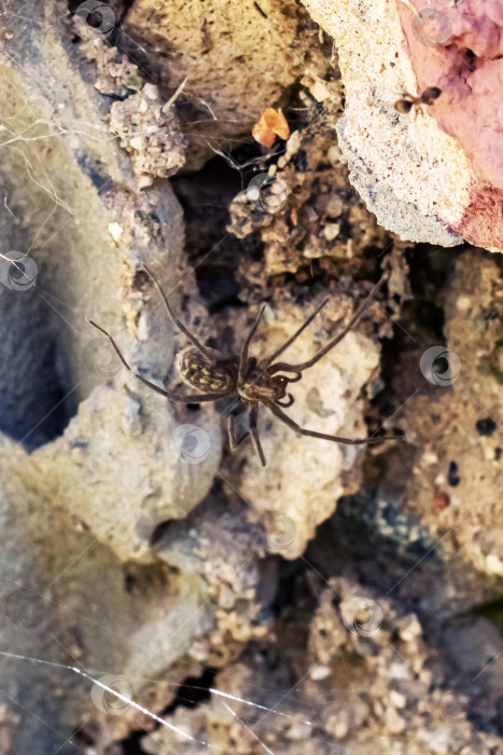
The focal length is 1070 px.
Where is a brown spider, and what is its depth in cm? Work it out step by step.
Position in the image: (249, 375)
Opposite edges: (89, 321), (400, 436)
Span in the image = √((400 - 89)² + (436 - 321)²) = 332 px
Real span ≈ 4.4 cm
Depth = focal length · real span / span in the image = 1070 · 4.4 / 332 = 14.2 cm
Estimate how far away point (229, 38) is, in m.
0.132
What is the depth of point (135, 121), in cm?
13.2
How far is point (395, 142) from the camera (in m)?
0.116
